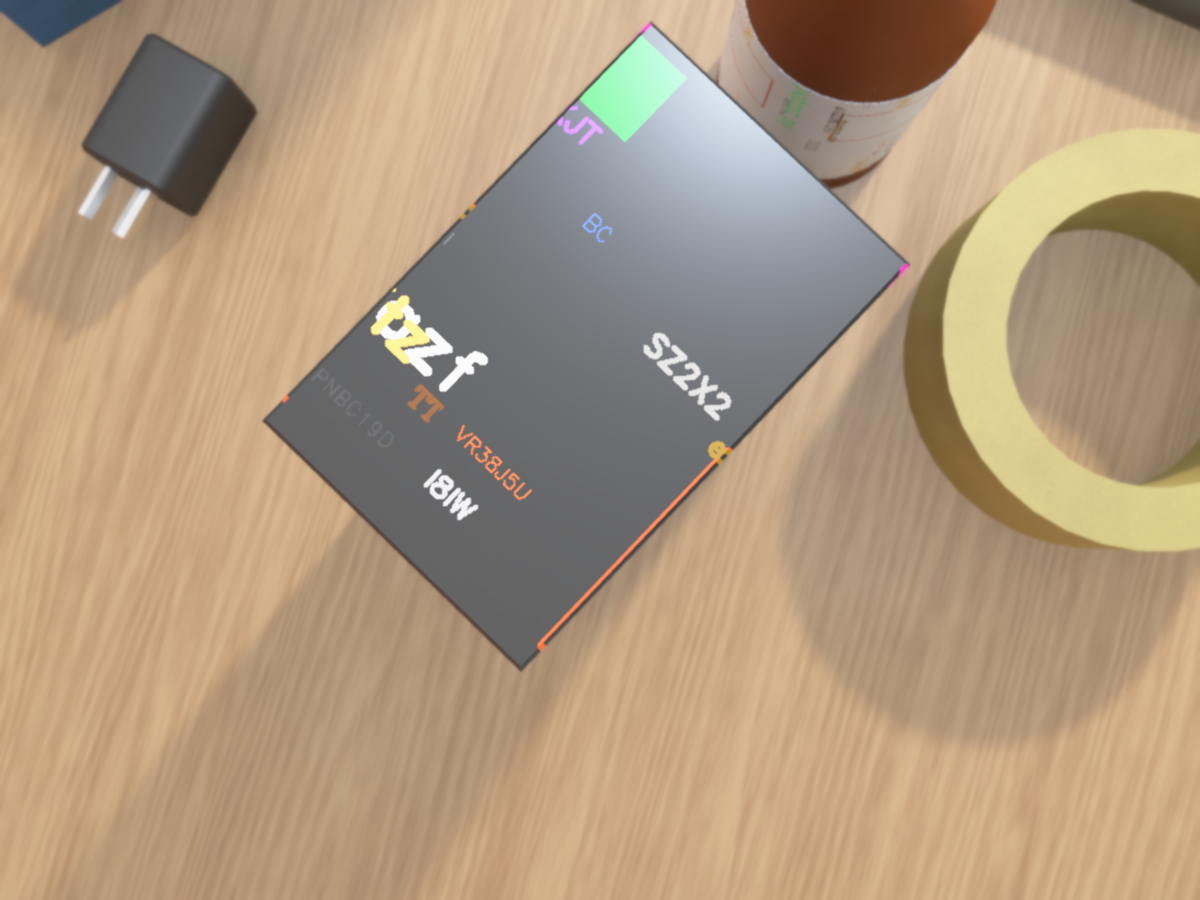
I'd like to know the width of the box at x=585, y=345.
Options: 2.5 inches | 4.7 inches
2.5 inches
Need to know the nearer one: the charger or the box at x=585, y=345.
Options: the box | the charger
the box
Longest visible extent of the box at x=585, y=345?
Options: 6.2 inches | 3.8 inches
3.8 inches
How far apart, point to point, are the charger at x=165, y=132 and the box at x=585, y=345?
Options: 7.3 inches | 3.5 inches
7.3 inches
